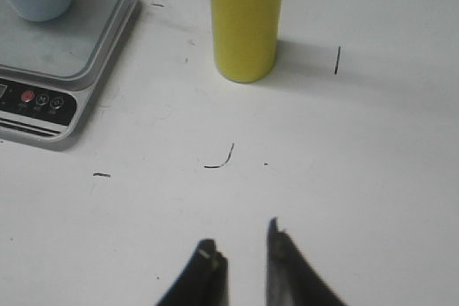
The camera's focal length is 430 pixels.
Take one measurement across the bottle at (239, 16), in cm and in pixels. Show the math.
Physical size ~ 5.8 cm
Edge pixels: (211, 16), (278, 16)
Size in pixels = 278 - 211 = 67 px
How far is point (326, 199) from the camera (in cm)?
38.2
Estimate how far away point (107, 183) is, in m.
0.386
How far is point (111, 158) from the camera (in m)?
0.397
